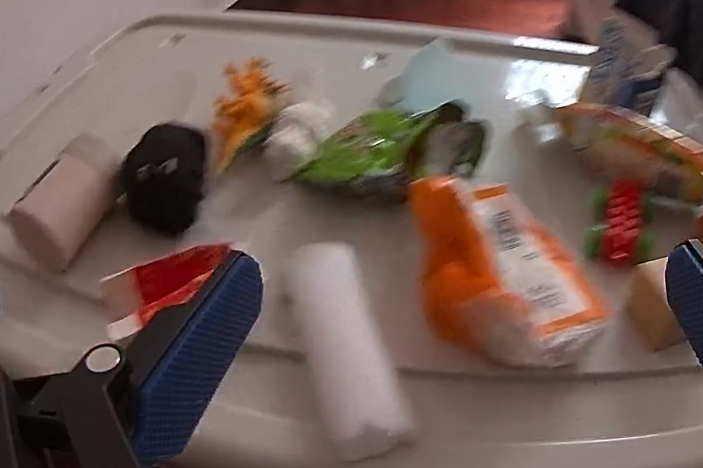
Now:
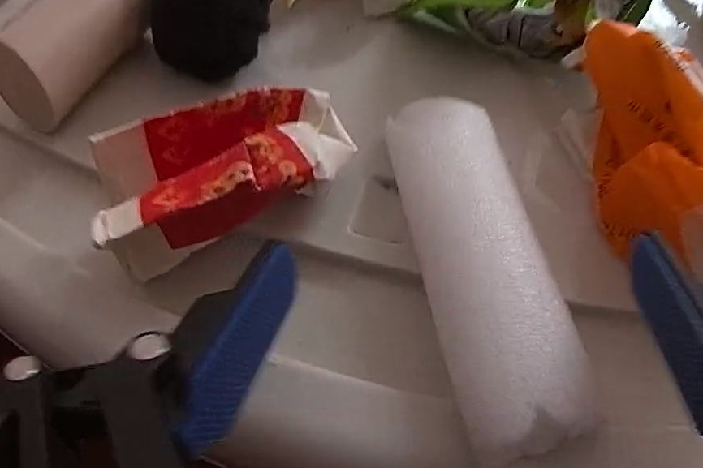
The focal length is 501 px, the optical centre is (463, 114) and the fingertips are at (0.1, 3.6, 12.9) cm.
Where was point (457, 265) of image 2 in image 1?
[324, 345]
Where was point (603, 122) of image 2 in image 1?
[424, 249]
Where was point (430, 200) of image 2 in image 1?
[310, 309]
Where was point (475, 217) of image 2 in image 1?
[337, 318]
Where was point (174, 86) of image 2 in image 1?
[144, 237]
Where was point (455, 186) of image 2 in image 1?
[326, 300]
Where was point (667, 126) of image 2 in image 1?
[462, 249]
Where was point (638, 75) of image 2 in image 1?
[444, 216]
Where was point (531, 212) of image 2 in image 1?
[377, 312]
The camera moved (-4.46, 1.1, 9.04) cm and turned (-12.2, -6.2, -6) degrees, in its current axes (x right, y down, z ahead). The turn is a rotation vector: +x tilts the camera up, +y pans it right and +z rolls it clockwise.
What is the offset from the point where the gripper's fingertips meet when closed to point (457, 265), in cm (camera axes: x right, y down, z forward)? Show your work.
Same point in image 1: (324, 345)
Lens distortion: too large to triangulate
Estimated depth ≈ 12.9 cm
Right of the camera = (x - centre x) * depth / focal length = (457 - 463) * 12.9 / 501 = -0.2 cm
Down from the camera = (y - centre y) * depth / focal length = (265 - 114) * 12.9 / 501 = 3.9 cm
Offset = (right, down, depth) - fingertips = (-0.2, 3.9, 12.9) - (0.1, 3.6, 12.9) = (-0.3, 0.3, 0.0) cm
Between the fingers? yes
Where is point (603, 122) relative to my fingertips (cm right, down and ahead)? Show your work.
Same point in image 1: (424, 249)
Lens distortion: small
Without the rotation = (424, 249) rotated by (12.2, 6.2, 6) degrees = (471, 137)
Disparity in x = 471 - 603 = -132 px
Pixels from centre = 471 - 463 = 8 px
Depth = (focal length * move right - pixels from centre * move ahead) / disparity = (501 * (-4.46) - 8 * 9.04) / (-132) = (-2234.46 - 72.32) / (-132) = -2306.78 / (-132) = 17.5 cm
Right of the camera = (x - centre x) * depth / focal length = (603 - 463) * 17.5 / 501 = 4.9 cm
Down from the camera = (y - centre y) * depth / focal length = (122 - 114) * 17.5 / 501 = 0.3 cm
Offset = (right, down, depth) - fingertips = (4.9, 0.3, 17.5) - (0.1, 3.6, 12.9) = (4.8, -3.3, 4.6) cm
Between the fingers? no
